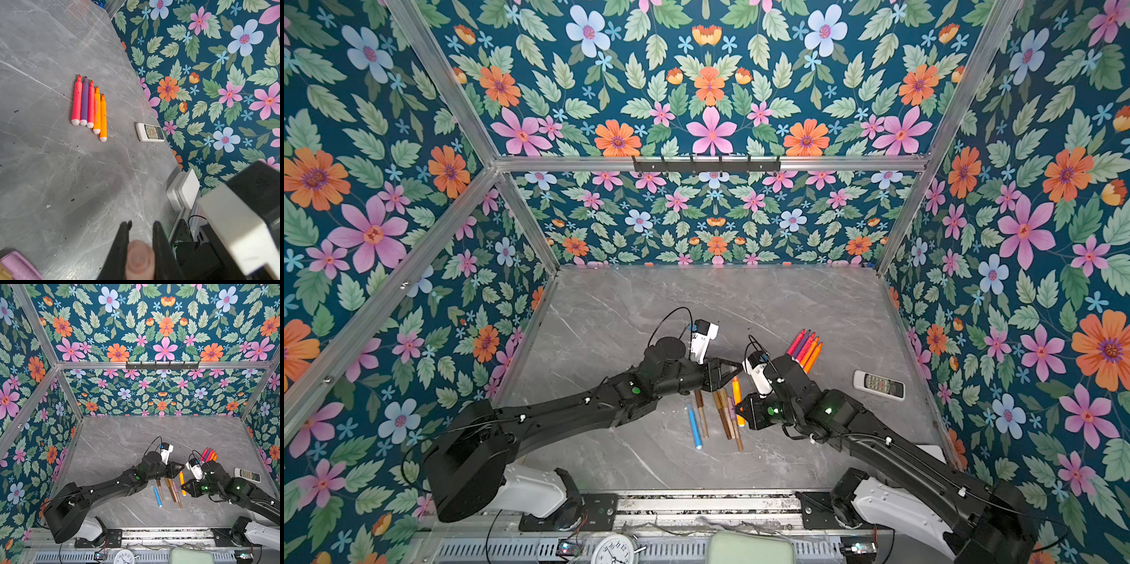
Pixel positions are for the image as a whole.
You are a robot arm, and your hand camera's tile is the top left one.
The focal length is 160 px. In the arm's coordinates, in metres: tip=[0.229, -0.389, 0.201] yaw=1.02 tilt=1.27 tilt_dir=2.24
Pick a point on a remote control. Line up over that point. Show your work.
Remote control: at (150, 132)
Where the gripper would land: (31, 248)
Gap right in the image ≈ 0.220 m
Gap up in the image ≈ 0.303 m
Image right, in the arm's axes = (cos(yaw), sin(yaw)) = (cos(1.02), sin(1.02)) = (0.523, 0.852)
Image up, in the arm's axes = (-sin(yaw), cos(yaw)) = (-0.852, 0.523)
Move = gap right × image right + gap up × image up = 0.220 × (0.523, 0.852) + 0.303 × (-0.852, 0.523) = (-0.143, 0.346) m
Goal = tip + move = (0.229, -0.389) + (-0.143, 0.346) = (0.086, -0.043) m
Distance to move = √((-0.143)² + 0.346²) = 0.374 m
Lined up before moving (within 0.02 m)? 0.374 ≥ 0.02, so no
